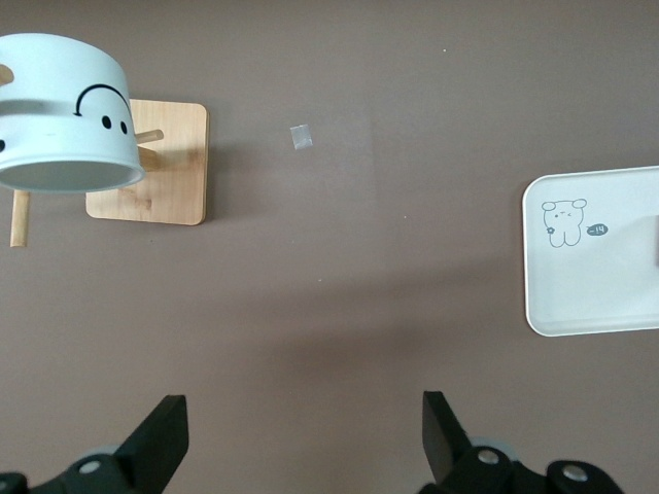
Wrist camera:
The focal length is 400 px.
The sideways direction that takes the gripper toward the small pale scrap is left.
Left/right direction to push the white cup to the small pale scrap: right.
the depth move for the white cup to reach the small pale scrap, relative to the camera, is farther
